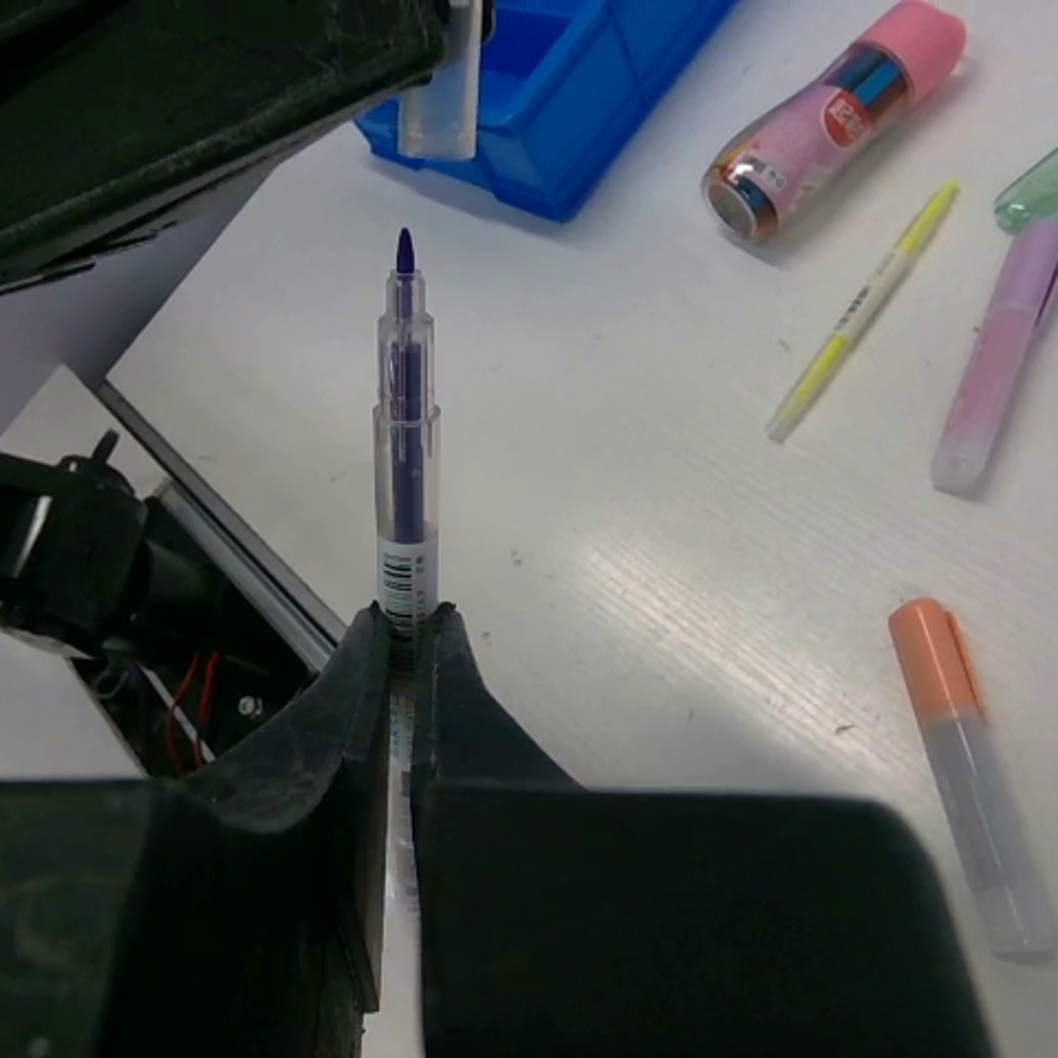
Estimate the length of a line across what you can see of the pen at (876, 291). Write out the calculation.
Real size ≈ 14.5 cm
Edge pixels: (771, 439), (955, 183)
Size in pixels = √((955 − 771)² + (439 − 183)²) = 315 px
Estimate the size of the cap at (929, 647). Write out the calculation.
Real size ≈ 4.1 cm
Edge pixels: (916, 603), (951, 717)
Size in pixels = √((951 − 916)² + (717 − 603)²) = 119 px
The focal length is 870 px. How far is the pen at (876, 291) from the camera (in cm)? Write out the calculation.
Depth = focal length × real size / size in pixels = 870 × 14.5 / 315 = 40.0 cm
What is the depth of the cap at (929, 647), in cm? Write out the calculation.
Depth = focal length × real size / size in pixels = 870 × 4.1 / 119 = 30.0 cm
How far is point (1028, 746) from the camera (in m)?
0.30
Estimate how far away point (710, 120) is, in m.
0.47
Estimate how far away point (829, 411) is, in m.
0.38
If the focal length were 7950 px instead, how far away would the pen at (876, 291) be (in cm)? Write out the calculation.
Depth = focal length × real size / size in pixels = 7950 × 14.5 / 315 = 366.0 cm
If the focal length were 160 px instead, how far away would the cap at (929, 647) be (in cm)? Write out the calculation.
Depth = focal length × real size / size in pixels = 160 × 4.1 / 119 = 5.5 cm
